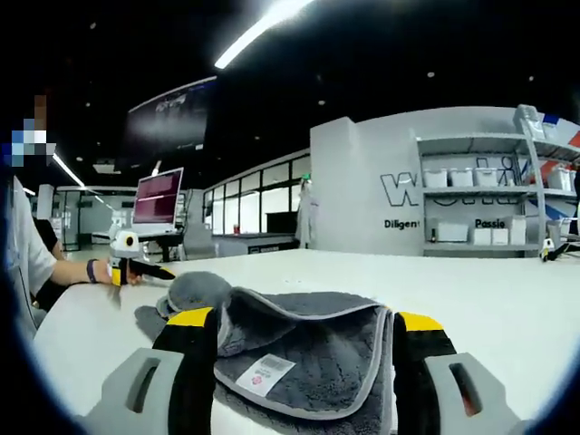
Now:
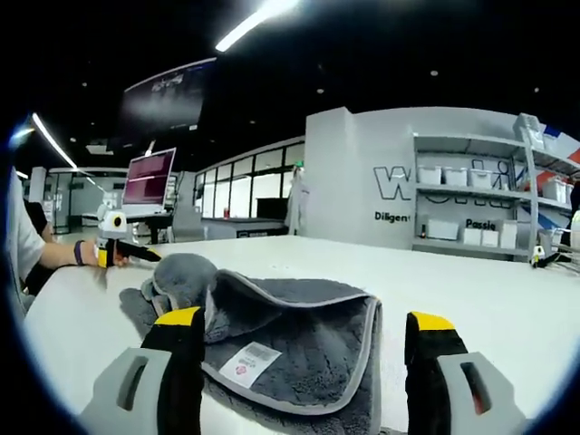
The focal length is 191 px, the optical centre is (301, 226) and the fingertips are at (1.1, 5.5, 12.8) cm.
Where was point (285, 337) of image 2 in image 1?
[298, 348]
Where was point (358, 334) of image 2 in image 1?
[369, 343]
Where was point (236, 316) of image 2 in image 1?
[251, 331]
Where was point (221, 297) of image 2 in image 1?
[236, 314]
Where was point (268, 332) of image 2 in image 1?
[283, 344]
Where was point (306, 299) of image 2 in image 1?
[318, 312]
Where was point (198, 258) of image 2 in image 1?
[212, 276]
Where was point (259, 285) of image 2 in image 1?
[273, 301]
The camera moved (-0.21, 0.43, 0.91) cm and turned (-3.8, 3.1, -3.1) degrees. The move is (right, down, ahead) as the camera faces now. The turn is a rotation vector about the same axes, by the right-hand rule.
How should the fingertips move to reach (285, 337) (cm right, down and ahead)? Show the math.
In image 1: (298, 348)
Lens distortion: too large to triangulate
Estimated depth: about 16.5 cm
Right of the camera: about -1.6 cm
Down from the camera: about 11.0 cm
From the fingertips = (right, down, depth) - fingertips = (-1.6, 11.0, 16.5) - (1.1, 5.5, 12.8) = (-2.7, 5.5, 3.7) cm
Between the fingers? no
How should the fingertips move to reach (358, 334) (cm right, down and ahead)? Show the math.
In image 1: (369, 343)
Lens distortion: too large to triangulate
Estimated depth: about 16.1 cm
Right of the camera: about 5.6 cm
Down from the camera: about 10.8 cm
From the fingertips = (right, down, depth) - fingertips = (5.6, 10.8, 16.1) - (1.1, 5.5, 12.8) = (4.5, 5.3, 3.3) cm
Between the fingers? no
